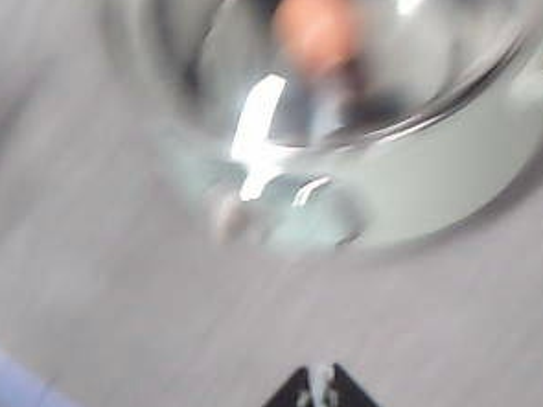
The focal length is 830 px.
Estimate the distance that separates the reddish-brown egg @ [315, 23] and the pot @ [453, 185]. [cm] 11.6 cm
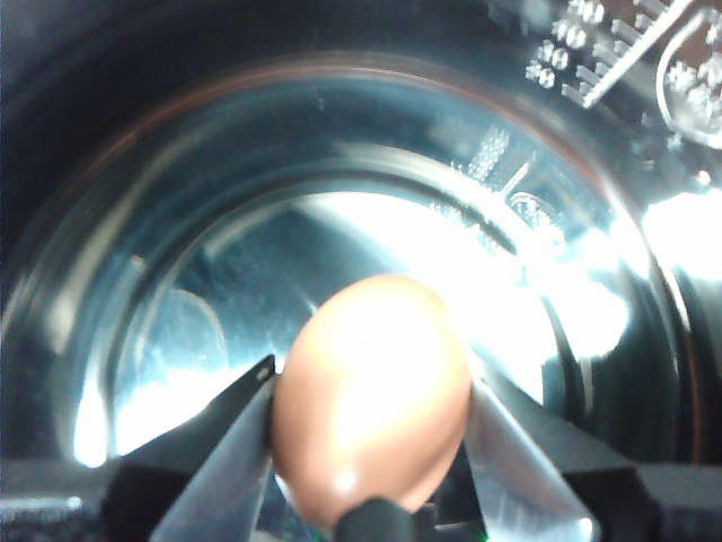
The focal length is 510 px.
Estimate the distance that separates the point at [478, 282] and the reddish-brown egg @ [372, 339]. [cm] 6.7 cm
